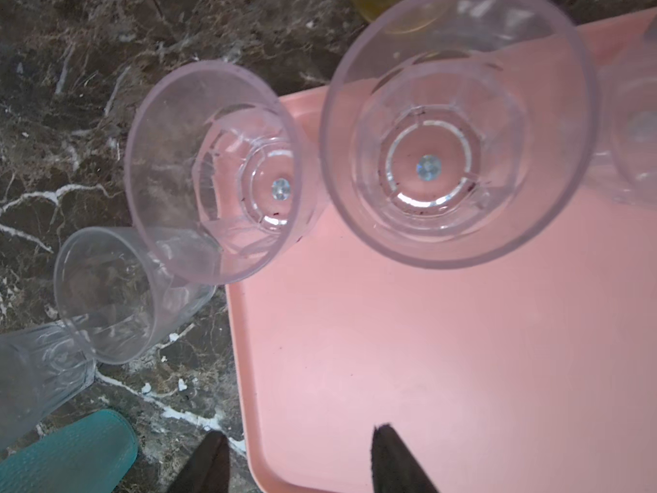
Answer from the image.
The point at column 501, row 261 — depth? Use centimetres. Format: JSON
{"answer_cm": 19.5}
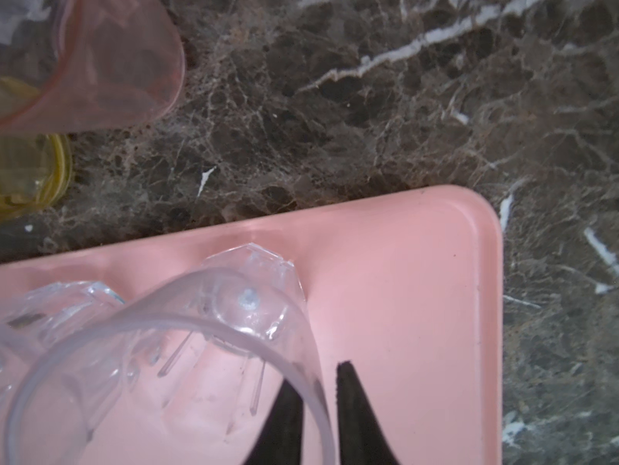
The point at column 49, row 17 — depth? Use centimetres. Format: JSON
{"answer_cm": 12.9}
